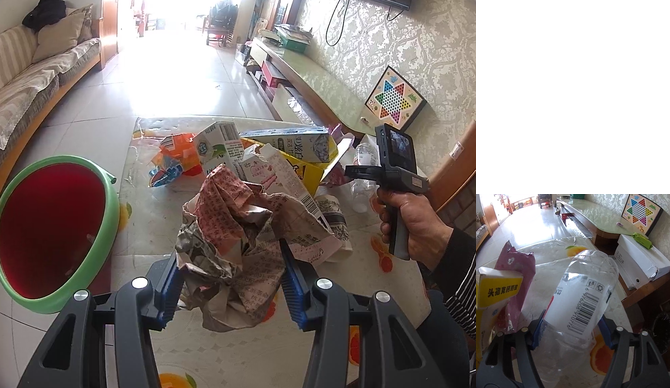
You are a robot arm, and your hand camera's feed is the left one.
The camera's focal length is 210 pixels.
Which is nearer to us in this shot, point <70, 96> or the crumpled newspaper wad at <239, 249>?
crumpled newspaper wad at <239, 249>
depth check: point <311, 278> vs the table at <233, 364>, which is farther
table at <233, 364>
Tell me: point <106, 101> or point <103, 39>, which is nearer the camera?
point <106, 101>
depth of point <236, 56>
(Unit: mm)
2110
Is it point <84, 306> or point <203, 15> that's farther from the camera?
point <203, 15>
